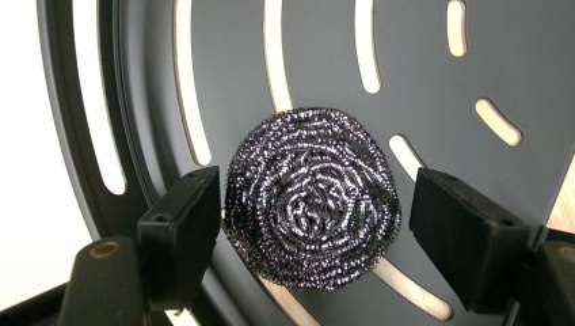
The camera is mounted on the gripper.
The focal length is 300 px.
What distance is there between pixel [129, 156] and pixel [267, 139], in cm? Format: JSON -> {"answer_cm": 6.8}
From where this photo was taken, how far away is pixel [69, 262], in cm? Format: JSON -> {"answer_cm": 13.4}
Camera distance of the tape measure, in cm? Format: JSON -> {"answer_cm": null}
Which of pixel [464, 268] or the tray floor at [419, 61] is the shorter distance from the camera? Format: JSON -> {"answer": "pixel [464, 268]"}
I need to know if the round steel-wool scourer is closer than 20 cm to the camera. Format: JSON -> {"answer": true}
